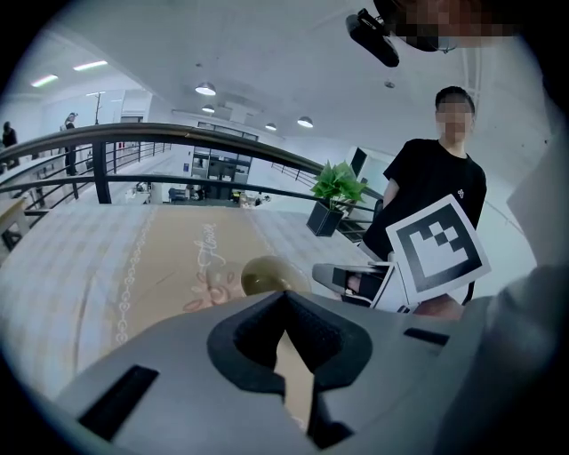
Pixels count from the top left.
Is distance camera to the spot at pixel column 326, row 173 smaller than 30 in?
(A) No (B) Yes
B
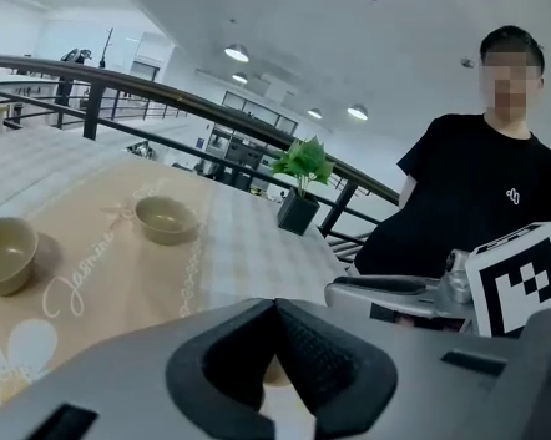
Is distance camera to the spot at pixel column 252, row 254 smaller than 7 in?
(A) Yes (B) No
B
